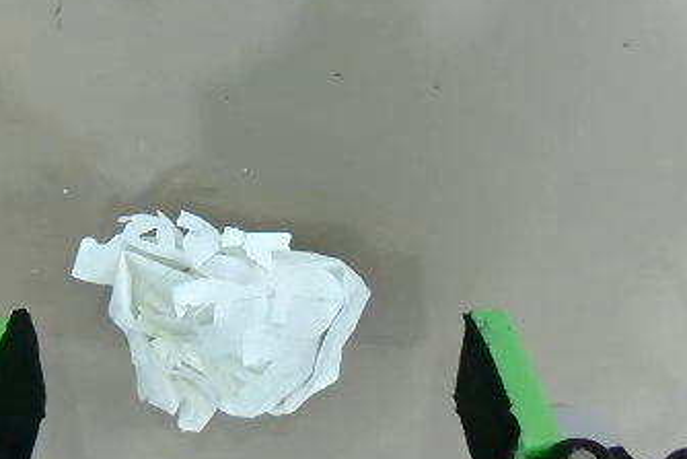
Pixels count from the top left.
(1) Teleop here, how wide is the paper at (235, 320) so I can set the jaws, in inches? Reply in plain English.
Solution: About 1.9 inches.
